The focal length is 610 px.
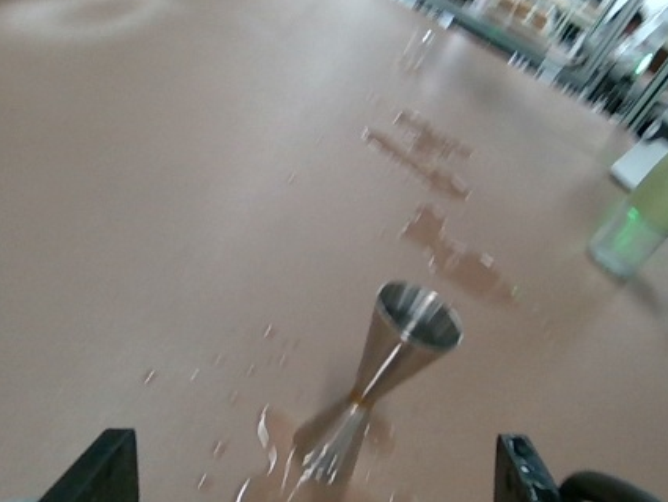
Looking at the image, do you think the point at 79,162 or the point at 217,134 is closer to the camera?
the point at 79,162

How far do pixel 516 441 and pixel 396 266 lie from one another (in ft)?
1.40

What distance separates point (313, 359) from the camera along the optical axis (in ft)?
1.39

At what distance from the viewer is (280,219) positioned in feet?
1.78

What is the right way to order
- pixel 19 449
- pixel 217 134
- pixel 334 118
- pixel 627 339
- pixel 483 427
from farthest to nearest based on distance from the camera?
pixel 334 118
pixel 627 339
pixel 217 134
pixel 483 427
pixel 19 449

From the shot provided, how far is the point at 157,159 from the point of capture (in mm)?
528

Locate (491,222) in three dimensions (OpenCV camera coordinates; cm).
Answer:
(19.6, -3.6, 75.5)

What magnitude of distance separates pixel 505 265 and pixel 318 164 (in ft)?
0.78

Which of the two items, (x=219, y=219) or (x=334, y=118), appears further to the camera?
(x=334, y=118)

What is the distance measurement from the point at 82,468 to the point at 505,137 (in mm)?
1061

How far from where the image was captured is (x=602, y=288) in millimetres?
751

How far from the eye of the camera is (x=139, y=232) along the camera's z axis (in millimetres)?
444

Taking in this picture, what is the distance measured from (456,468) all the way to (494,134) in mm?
781

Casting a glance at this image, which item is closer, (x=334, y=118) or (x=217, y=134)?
(x=217, y=134)

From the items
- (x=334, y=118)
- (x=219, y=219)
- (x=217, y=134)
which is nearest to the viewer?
(x=219, y=219)

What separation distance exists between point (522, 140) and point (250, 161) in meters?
0.70

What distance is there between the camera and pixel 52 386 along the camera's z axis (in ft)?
1.05

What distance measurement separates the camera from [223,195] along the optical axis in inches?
20.93

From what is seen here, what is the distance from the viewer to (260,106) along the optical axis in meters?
0.71

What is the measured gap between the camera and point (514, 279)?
2.171 ft

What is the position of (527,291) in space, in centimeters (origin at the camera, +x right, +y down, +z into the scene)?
(20.9, 4.4, 65.2)

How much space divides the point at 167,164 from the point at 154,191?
0.05 metres

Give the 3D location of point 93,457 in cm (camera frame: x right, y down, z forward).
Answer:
(-5.3, 4.5, 13.7)
